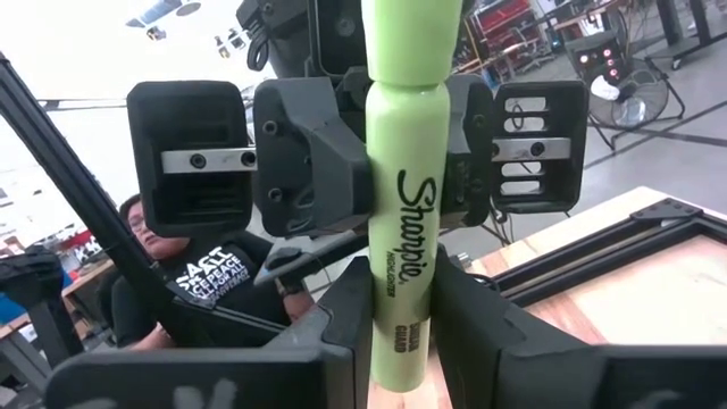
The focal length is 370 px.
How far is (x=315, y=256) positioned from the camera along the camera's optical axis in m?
0.999

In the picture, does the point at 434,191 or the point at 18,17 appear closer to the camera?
the point at 434,191

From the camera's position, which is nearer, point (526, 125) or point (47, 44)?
point (526, 125)

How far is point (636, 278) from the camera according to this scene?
47.1 centimetres

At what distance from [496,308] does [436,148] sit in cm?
3.4

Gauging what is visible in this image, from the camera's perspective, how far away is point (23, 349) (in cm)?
254.5

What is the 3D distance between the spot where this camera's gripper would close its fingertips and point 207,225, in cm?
9.0

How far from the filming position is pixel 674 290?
1.408 feet

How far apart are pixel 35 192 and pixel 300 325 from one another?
4.961m

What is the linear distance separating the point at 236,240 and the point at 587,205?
81.32 inches

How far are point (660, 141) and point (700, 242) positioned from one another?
2.626 m

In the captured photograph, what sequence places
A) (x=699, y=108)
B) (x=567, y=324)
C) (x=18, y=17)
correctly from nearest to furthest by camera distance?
(x=567, y=324), (x=699, y=108), (x=18, y=17)

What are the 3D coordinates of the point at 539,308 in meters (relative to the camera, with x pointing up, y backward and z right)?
(-0.141, -0.509, 0.242)

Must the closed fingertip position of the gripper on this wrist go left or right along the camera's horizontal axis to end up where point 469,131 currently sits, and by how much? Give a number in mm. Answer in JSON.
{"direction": "right", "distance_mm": 30}

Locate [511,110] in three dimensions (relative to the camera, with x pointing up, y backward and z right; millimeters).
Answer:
(43, -164, 66)

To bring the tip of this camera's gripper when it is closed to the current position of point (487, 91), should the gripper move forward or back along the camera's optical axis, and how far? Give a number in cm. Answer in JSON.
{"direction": "forward", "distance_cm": 3.2}

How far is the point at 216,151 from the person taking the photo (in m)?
0.149

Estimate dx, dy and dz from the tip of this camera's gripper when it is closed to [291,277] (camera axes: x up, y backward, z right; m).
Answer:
(-0.175, -0.892, -0.209)

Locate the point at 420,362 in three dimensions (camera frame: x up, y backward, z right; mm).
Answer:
(-44, -104, 16)

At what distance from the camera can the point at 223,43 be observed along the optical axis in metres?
3.700

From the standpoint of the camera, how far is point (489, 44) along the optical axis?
4.065 m

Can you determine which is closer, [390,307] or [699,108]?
[390,307]

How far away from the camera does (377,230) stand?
8.5 centimetres

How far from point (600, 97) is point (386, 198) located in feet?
11.398

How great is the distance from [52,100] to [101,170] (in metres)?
0.680

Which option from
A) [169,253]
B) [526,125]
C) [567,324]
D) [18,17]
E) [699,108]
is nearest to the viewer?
[526,125]

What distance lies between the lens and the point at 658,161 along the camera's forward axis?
2.296m
